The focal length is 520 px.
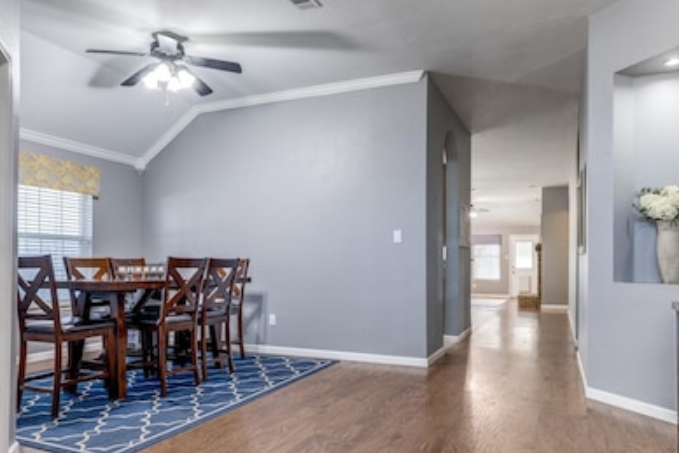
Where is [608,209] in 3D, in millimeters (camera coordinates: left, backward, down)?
(-1702, -3351, -102)

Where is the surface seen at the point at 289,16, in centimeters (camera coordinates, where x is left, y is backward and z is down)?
(35, -374, -144)

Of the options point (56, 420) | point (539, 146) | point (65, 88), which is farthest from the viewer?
point (539, 146)

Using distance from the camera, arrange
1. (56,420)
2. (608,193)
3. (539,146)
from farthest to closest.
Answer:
(539,146) → (608,193) → (56,420)

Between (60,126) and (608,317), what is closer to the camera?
(608,317)

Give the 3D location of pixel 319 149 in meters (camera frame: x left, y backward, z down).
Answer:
(0.19, -5.04, -0.72)

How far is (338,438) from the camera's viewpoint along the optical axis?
102 inches

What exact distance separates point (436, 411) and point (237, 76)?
339 cm

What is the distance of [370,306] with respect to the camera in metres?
4.69

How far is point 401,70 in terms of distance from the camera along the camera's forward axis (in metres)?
4.66

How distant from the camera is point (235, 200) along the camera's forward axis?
5.40 m

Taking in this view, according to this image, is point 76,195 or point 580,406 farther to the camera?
point 76,195

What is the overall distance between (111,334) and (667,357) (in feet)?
11.1

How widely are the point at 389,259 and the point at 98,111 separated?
3.14 meters

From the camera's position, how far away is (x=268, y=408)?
3111 mm

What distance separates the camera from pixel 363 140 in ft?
15.9

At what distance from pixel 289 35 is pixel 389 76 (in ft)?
3.57

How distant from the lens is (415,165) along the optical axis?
4.60 metres

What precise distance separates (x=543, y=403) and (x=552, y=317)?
6.04m

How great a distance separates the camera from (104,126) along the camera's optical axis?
5.31 metres

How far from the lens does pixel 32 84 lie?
4.47 metres

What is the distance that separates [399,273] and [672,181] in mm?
2128

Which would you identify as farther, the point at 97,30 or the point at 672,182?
the point at 97,30
